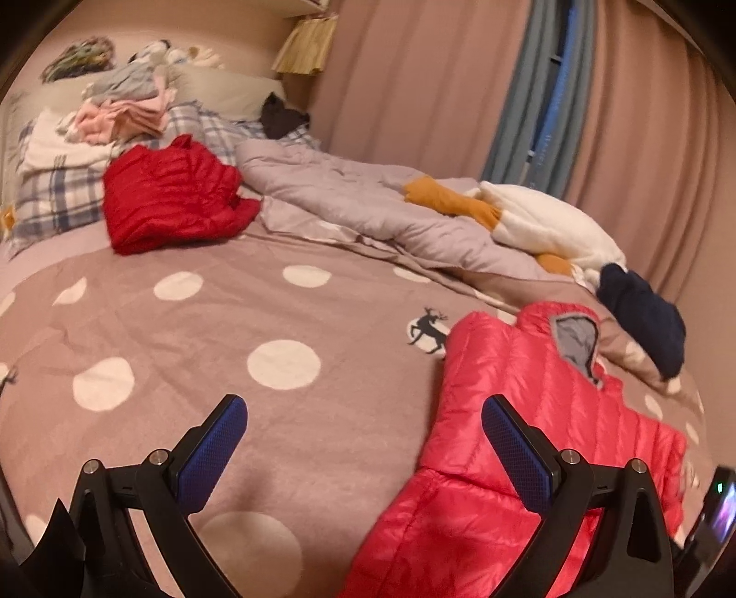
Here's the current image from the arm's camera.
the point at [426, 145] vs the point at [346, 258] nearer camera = The point at [346, 258]
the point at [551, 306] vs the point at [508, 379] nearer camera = The point at [508, 379]
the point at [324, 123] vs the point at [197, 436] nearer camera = The point at [197, 436]
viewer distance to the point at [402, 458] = 8 inches
